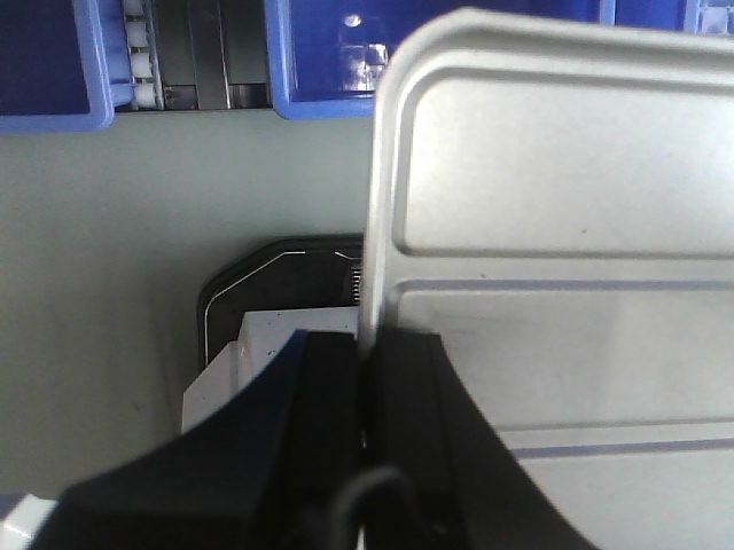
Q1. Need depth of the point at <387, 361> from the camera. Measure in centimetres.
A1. 10.5 centimetres

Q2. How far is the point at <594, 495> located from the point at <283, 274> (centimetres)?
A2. 88.7 centimetres

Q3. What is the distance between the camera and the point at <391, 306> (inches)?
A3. 5.2 inches

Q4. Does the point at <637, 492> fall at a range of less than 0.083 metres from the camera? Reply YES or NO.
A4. NO

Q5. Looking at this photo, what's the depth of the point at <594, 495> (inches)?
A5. 6.4 inches

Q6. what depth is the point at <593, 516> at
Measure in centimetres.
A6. 16.7 centimetres

